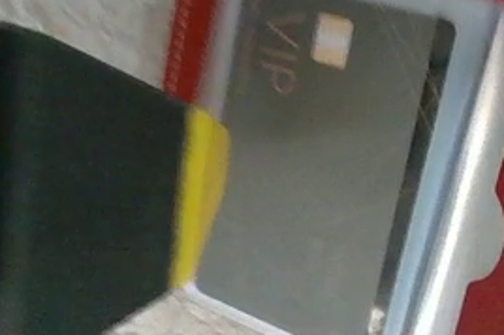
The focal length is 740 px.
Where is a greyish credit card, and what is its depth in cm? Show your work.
Location: (335, 76)
Edge pixels: (276, 324), (352, 1)
Size in pixels = sqrt((352 - 276)**2 + (324 - 1)**2) = 332 px
Physical size ~ 9.0 cm
Distance = focal length * physical size / size in pixels = 740 * 9.0 / 332 = 20.1 cm
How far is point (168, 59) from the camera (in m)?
0.210
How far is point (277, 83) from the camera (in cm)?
19.3
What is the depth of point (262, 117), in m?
0.197
